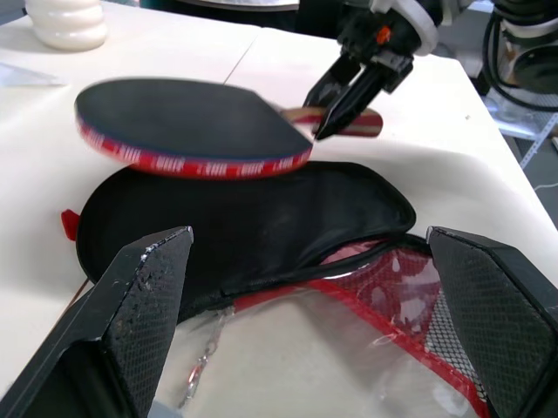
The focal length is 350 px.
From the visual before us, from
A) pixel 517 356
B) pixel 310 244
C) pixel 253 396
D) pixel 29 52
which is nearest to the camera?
pixel 517 356

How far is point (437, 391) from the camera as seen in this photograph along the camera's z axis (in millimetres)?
208

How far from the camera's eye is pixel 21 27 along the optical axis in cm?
56.4

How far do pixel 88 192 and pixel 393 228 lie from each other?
0.262 metres

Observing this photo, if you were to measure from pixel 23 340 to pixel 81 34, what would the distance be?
1.559ft

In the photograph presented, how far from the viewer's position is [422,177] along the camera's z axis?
370 millimetres

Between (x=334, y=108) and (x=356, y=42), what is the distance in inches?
2.20

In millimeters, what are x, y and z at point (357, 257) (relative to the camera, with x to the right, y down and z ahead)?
(60, 35, 256)

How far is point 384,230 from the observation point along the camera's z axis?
0.933ft

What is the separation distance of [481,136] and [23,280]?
1.727ft

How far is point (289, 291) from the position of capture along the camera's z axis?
0.242 meters

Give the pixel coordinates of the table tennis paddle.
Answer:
(187, 127)

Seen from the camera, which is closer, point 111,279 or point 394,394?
point 111,279

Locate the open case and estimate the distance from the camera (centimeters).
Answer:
(252,232), 27.5 centimeters

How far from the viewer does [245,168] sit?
210 mm

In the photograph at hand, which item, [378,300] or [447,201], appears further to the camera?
[447,201]

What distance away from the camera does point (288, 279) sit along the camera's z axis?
23.9cm

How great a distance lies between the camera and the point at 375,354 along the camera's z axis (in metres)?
0.221

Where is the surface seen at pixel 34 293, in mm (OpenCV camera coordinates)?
(-161, 55, 225)
